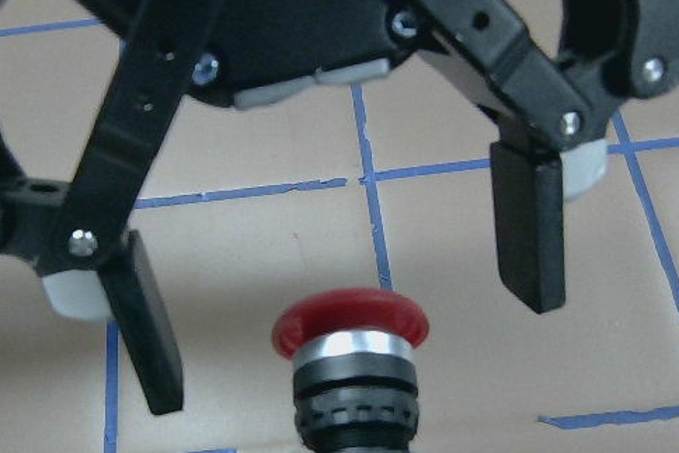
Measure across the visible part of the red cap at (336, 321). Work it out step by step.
Actual size ≈ 3.9 cm
Edges: (274, 327), (423, 314)
Size in the image = √((423 - 274)² + (327 - 314)²) = 150 px
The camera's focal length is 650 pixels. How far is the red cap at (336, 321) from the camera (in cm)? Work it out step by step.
Depth = focal length · actual size / size in the image = 650 · 3.9 / 150 = 16.9 cm
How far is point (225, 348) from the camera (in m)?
0.51
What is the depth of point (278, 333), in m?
0.16
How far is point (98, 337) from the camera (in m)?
0.52
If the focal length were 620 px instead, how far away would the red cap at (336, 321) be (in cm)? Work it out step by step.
Depth = focal length · actual size / size in the image = 620 · 3.9 / 150 = 16.1 cm
